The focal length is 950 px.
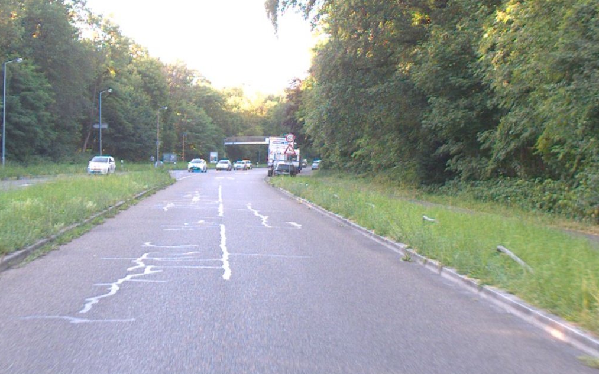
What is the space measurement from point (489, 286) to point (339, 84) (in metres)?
30.4

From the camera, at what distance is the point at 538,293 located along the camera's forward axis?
33.4 feet

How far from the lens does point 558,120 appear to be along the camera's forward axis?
21554 millimetres

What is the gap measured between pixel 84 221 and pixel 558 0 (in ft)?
44.1

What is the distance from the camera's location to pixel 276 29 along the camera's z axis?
145 feet

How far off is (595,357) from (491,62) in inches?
1025

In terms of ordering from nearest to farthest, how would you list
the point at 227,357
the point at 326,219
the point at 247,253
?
the point at 227,357, the point at 247,253, the point at 326,219

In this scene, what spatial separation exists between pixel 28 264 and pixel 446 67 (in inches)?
1004

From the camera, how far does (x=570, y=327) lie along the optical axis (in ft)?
29.3

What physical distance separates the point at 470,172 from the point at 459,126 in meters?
3.94

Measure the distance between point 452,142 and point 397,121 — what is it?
407 inches

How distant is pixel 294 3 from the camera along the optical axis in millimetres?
43565

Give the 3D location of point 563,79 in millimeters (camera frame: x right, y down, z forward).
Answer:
(6009, -2346, 22240)

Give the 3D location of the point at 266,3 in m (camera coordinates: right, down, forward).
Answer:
(-1.52, -7.99, 43.29)

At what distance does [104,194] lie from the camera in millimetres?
27448

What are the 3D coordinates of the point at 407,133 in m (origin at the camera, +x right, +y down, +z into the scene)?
(5.34, -2.54, 48.21)

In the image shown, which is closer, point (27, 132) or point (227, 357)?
point (227, 357)

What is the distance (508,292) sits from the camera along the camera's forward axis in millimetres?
10812

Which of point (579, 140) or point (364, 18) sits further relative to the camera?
point (364, 18)

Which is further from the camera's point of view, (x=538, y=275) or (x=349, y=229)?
(x=349, y=229)

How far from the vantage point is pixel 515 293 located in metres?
10.8

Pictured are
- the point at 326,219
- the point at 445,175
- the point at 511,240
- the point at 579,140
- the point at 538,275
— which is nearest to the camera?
the point at 538,275

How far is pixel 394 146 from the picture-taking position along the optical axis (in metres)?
49.6
